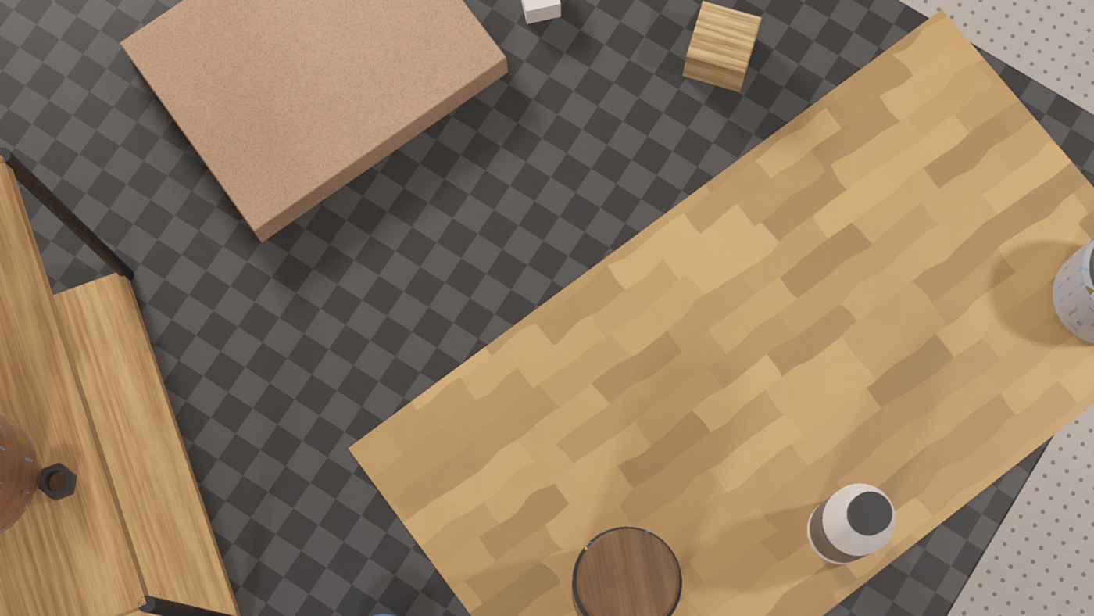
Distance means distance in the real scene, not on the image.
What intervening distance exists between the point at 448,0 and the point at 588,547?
0.473 m

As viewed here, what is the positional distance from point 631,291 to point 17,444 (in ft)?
1.809

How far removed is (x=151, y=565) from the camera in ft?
4.534

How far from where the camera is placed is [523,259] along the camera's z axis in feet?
4.747

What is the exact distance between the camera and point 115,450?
4.596 ft

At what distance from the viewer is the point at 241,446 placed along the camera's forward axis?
141.7cm

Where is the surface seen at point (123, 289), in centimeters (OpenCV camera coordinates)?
(-33.5, -1.5, 142.8)

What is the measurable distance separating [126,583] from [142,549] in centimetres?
32.3

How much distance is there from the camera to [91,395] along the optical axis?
141.0cm

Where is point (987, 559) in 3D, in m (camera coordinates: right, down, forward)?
(0.517, 0.295, 2.120)

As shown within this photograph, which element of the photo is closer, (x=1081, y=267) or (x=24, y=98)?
(x=1081, y=267)

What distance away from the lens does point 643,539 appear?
1.253 meters

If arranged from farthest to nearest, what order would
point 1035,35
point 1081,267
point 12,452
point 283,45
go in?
point 1035,35
point 283,45
point 1081,267
point 12,452

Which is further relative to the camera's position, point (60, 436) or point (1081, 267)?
point (1081, 267)

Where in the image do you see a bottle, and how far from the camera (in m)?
(852,524), 1.257 m

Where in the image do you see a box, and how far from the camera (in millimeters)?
(309, 88), 1440 millimeters

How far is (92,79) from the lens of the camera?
1.482 metres

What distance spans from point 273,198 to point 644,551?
0.417 m

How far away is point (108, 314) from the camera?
142.3 centimetres
